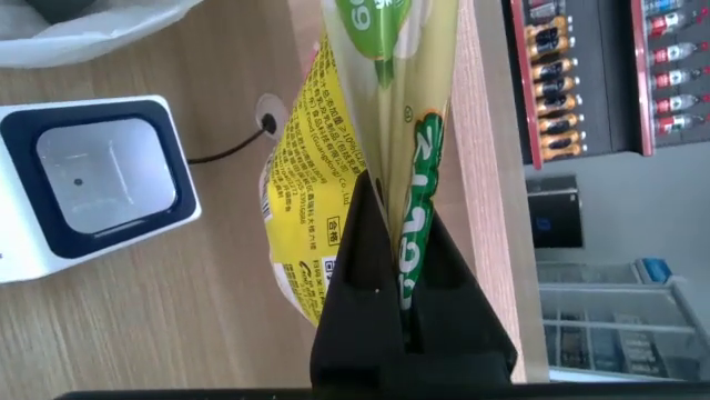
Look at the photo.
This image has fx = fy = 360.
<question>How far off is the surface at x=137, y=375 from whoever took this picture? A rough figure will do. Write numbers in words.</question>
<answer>Two hundred eighty millimetres.</answer>
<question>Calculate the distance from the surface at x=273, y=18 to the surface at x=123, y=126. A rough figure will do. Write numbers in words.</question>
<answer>Two hundred seventy-four millimetres.</answer>
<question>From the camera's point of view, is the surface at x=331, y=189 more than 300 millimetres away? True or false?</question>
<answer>False.</answer>
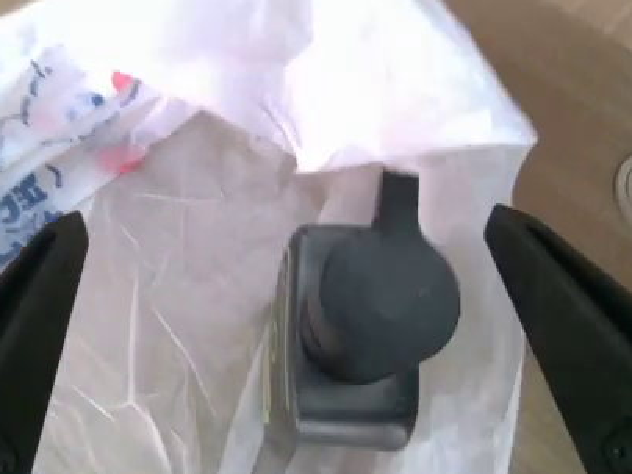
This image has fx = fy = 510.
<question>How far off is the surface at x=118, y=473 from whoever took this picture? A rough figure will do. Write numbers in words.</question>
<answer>Two hundred four millimetres.</answer>
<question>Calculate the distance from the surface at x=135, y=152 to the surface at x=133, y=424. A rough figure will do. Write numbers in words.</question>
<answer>One hundred thirty-three millimetres.</answer>
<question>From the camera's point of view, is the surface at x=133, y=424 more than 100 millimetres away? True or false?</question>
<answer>True.</answer>
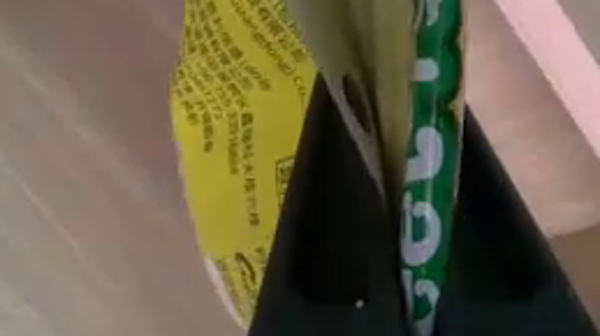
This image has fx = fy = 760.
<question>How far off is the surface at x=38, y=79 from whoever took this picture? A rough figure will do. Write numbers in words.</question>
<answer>Four hundred twenty-two millimetres.</answer>
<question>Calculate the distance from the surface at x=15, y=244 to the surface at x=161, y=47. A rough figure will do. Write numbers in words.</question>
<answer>One hundred fifty-nine millimetres.</answer>
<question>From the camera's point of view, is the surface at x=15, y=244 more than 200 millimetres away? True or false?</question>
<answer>True.</answer>
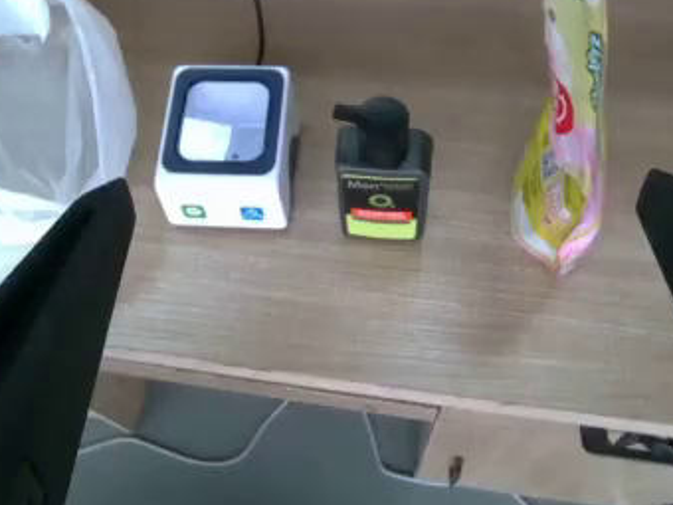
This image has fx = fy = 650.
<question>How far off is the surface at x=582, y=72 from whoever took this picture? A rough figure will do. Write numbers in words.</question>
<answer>Three hundred fifty-two millimetres.</answer>
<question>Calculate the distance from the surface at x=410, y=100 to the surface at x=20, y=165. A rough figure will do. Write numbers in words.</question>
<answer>Three hundred forty millimetres.</answer>
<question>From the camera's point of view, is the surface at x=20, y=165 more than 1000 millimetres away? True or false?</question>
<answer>False.</answer>
